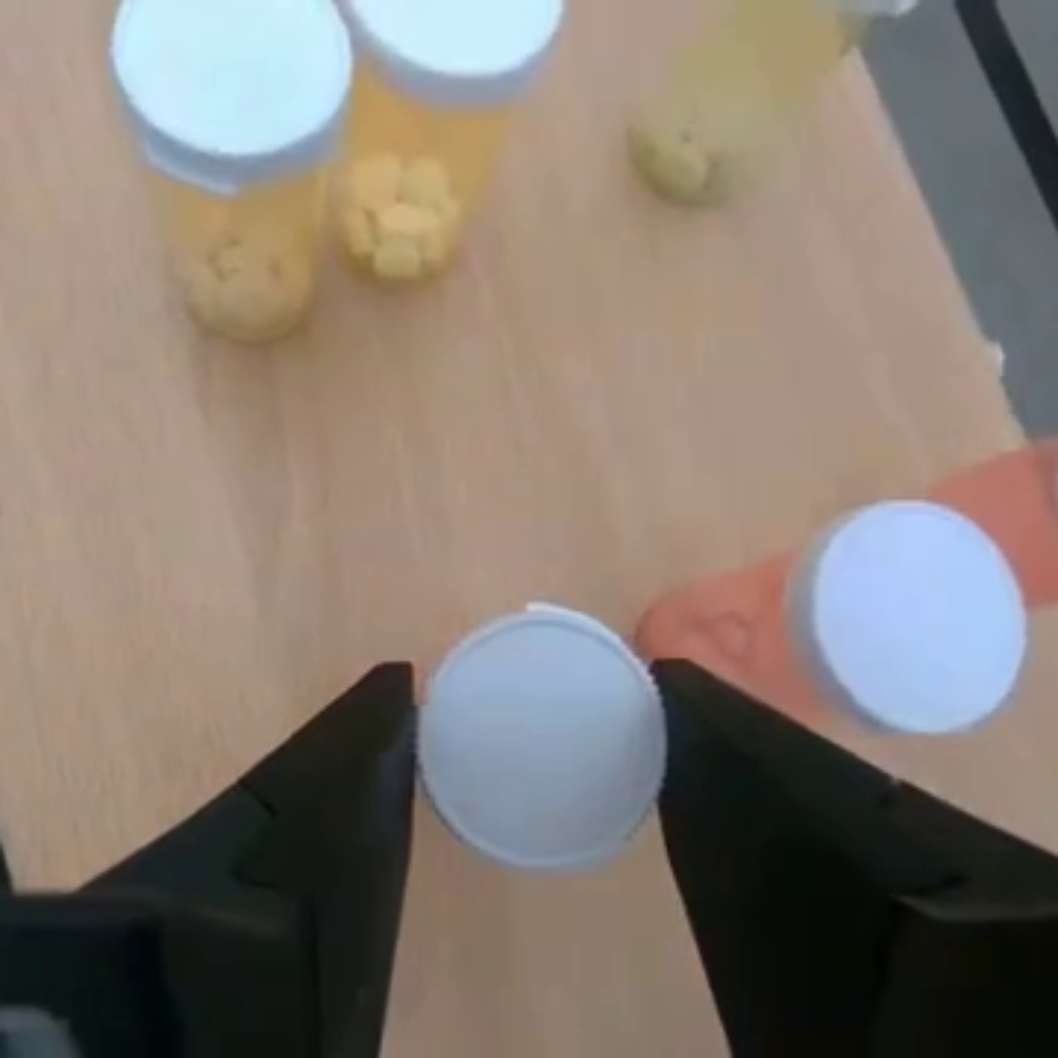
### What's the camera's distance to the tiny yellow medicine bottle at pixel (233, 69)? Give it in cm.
The tiny yellow medicine bottle at pixel (233, 69) sits about 10.6 cm away.

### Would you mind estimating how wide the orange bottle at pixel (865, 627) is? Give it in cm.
That'd be about 2.1 cm.

